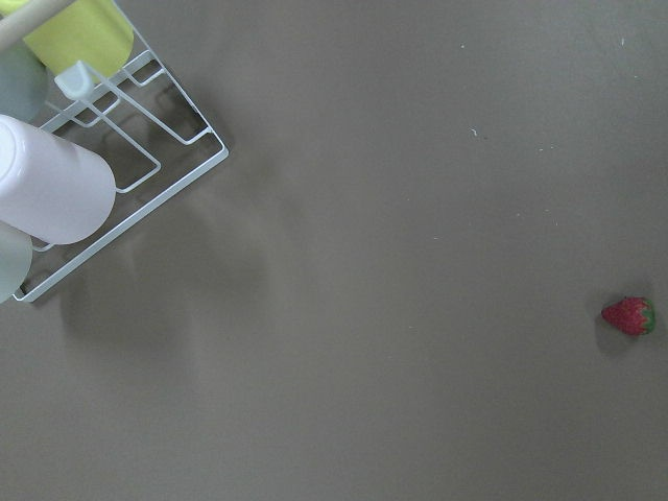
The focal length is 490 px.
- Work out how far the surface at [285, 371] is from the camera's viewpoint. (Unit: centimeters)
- I'd say 40.9 centimeters.
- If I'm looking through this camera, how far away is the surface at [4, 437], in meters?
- I'd estimate 0.415 meters.
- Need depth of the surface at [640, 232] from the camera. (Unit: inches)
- 16.2 inches from the camera.
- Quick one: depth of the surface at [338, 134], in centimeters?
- Looks like 44.8 centimeters.
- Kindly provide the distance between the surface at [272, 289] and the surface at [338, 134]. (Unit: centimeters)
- I'd say 15.5 centimeters.
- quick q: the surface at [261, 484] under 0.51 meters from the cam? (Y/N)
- Y
